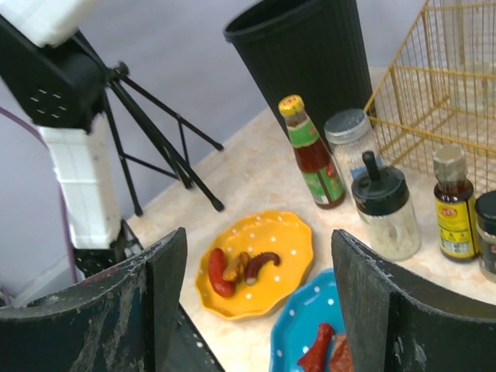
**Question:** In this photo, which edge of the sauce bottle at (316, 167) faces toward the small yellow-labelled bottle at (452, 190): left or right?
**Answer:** Right.

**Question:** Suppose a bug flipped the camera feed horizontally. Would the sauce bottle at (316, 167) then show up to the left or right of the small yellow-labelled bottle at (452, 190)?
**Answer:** Right.

